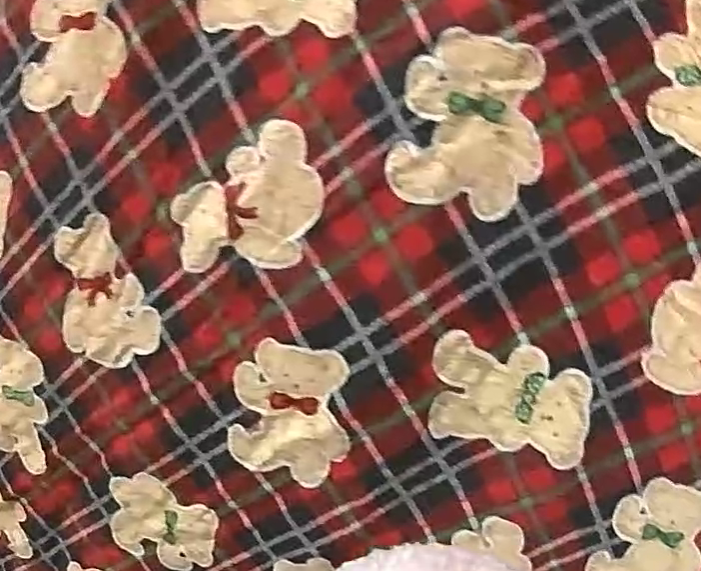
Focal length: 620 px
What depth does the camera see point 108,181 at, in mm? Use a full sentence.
Point 108,181 lies at roughly 269 mm from the camera.
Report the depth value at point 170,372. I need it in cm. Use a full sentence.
Along the camera's viewing axis, point 170,372 is 28.6 cm out.
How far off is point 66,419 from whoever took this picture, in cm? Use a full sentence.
From the lens, point 66,419 is about 30.9 cm away.
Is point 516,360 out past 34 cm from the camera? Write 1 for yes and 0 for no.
0
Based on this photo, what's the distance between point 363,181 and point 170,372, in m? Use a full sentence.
The direct distance between point 363,181 and point 170,372 works out to 0.129 m.
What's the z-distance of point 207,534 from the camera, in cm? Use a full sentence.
Relative to the camera, point 207,534 sits at a depth of 30.9 cm.
